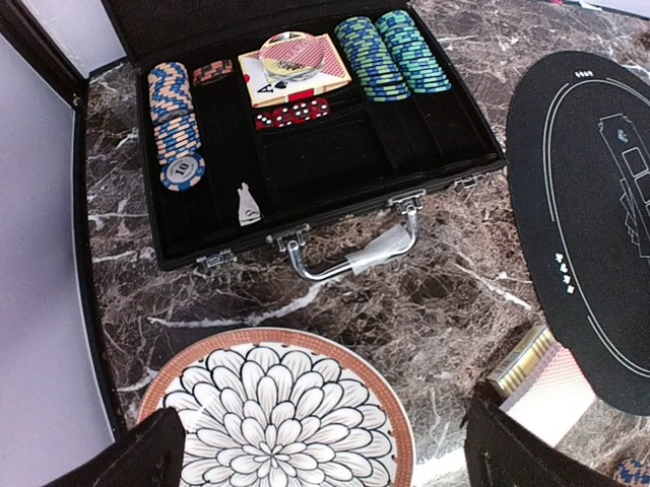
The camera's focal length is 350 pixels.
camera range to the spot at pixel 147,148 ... 264 mm
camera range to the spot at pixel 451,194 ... 289 mm
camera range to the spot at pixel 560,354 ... 222 mm
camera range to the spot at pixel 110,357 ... 257 mm
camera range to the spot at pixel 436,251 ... 278 mm
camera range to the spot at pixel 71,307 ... 291 mm
